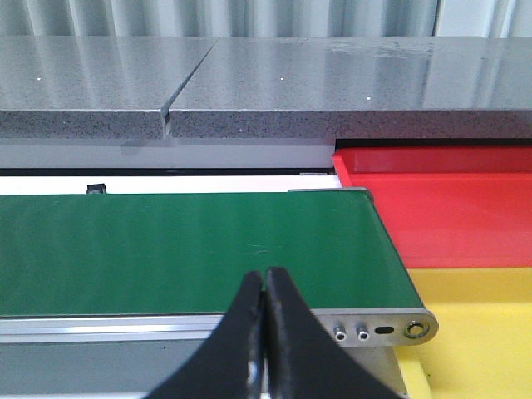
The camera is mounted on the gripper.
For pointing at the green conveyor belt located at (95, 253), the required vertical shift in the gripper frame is down.
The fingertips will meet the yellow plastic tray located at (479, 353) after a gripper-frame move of 0.155 m right, 0.149 m down and 0.146 m forward.
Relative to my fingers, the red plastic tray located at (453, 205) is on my right.
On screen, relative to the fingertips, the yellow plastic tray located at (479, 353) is lower.
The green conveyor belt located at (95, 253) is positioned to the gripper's left.
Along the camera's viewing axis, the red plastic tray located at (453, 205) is 0.488 m out.
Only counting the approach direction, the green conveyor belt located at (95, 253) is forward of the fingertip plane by 0.166 m.
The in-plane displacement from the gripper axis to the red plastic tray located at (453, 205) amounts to 0.219 m right and 0.118 m down.
